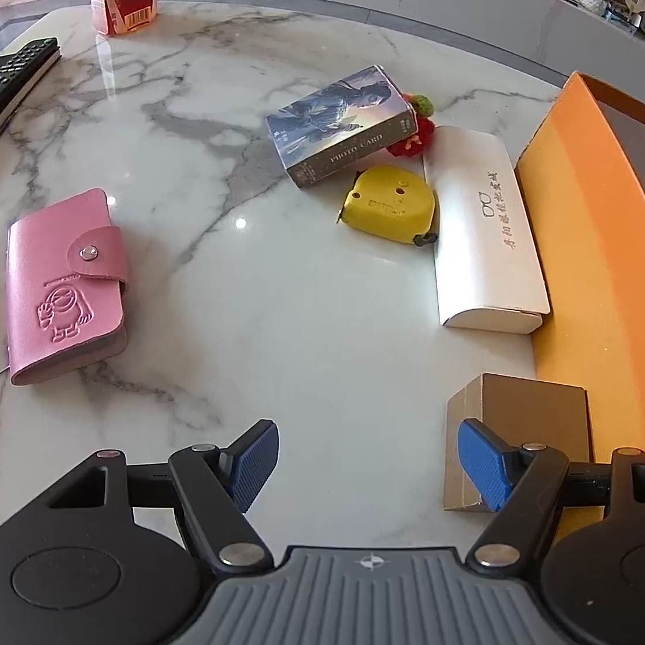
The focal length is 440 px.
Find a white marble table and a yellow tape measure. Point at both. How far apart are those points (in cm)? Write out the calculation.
White marble table: at (265, 308), depth ≈ 22.6 cm
Yellow tape measure: at (390, 206), depth ≈ 25.1 cm
Gap across the image ≈ 9.1 cm
Depth gap = 25.1 − 22.6 = 2.5 cm
Distance = √(gap across the image² + depth gap²) = √(9.1² + 2.5²) = 9.4 cm
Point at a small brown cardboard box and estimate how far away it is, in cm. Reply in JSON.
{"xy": [521, 425], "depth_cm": 17.9}
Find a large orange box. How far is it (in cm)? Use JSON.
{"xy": [603, 285], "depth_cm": 19.5}
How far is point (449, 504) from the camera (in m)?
0.19
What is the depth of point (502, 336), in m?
0.25
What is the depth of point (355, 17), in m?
1.23
